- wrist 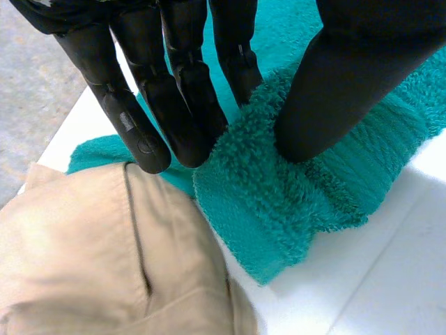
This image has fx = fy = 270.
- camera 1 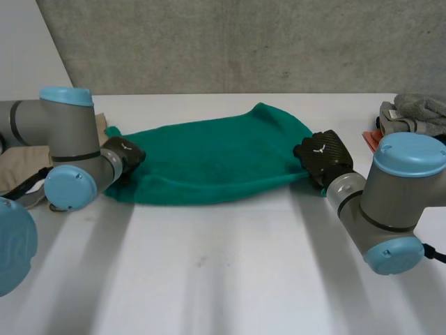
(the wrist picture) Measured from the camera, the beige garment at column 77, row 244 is 19.1cm away.
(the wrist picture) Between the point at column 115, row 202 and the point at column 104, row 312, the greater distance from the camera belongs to the point at column 115, row 202.
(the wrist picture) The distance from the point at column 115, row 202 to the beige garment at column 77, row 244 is 3.9cm.
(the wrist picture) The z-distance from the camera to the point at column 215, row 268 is 14.6cm.
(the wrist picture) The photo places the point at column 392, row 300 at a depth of 11.0cm.
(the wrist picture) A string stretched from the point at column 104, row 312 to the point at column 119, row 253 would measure 3.4cm.
